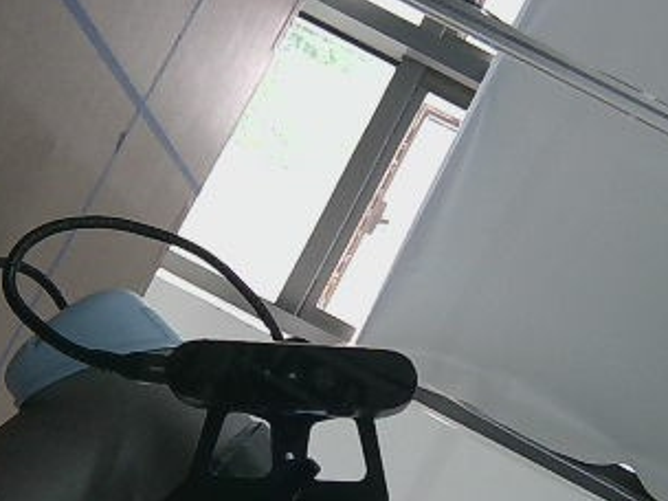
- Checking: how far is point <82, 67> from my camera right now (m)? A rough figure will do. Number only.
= 0.8
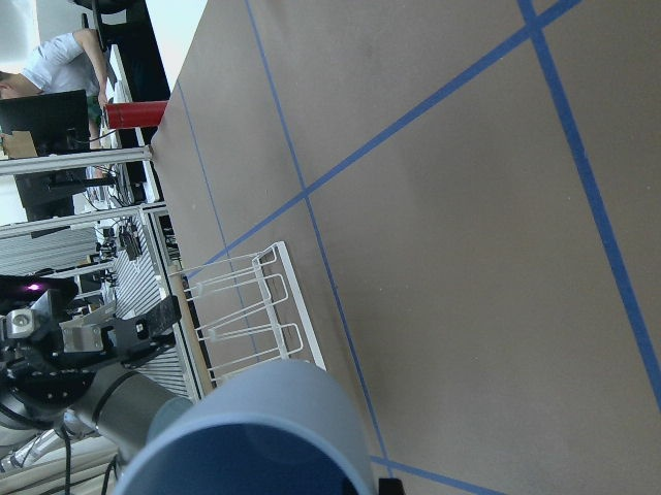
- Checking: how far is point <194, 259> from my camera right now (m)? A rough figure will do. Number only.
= 1.3
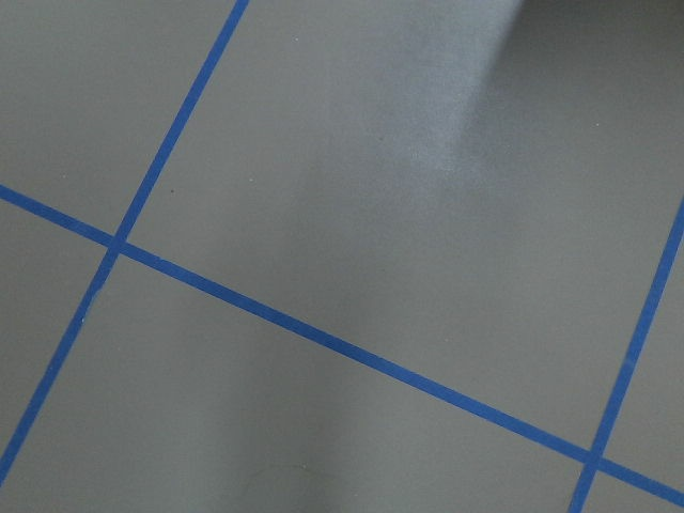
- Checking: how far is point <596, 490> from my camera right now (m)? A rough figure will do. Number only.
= 0.4
